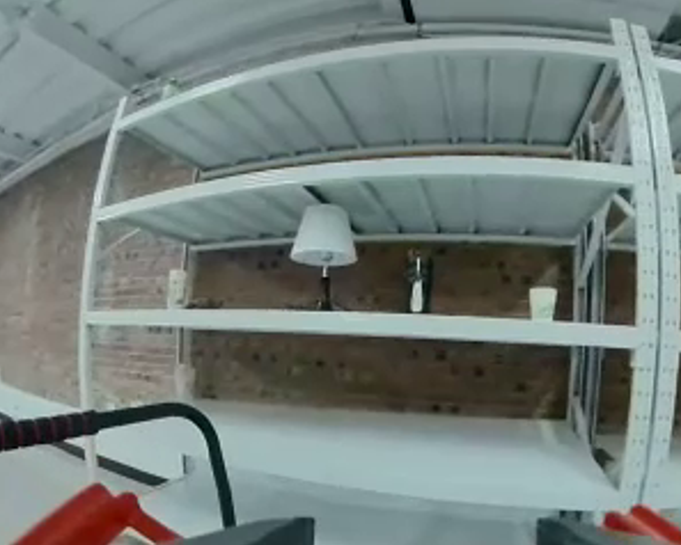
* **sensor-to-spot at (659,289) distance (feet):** 2.2
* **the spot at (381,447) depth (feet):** 3.5
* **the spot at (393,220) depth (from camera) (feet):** 4.7
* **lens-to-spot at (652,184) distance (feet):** 2.3
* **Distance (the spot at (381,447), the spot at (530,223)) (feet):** 3.3
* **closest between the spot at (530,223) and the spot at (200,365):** spot at (530,223)
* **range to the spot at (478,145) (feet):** 5.1
